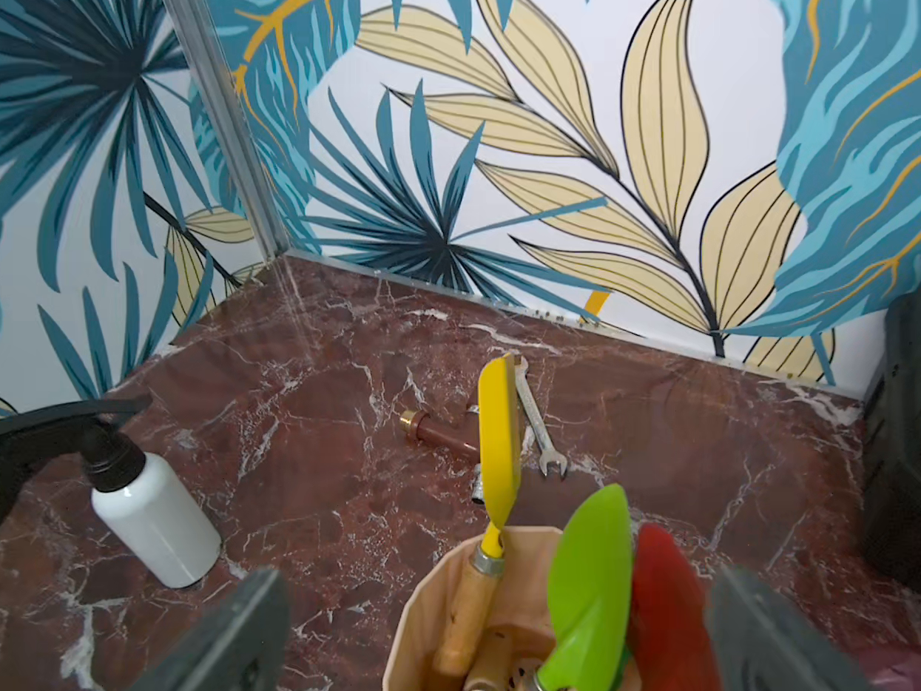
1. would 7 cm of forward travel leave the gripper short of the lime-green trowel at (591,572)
Yes
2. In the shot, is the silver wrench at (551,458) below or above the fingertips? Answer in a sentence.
In the shot, the silver wrench at (551,458) is above the fingertips.
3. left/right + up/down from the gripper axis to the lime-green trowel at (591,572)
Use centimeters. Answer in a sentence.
Shift 4.9 cm right and 14.8 cm down.
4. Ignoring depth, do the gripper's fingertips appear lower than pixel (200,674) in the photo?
No.
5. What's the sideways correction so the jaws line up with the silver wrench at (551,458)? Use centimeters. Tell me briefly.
Estimate: 4.7 cm right.
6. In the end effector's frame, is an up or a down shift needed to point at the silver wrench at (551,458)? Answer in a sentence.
The gripper should go down.
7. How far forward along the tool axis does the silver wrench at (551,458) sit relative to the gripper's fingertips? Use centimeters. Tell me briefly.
About 29.4 cm, forward only.
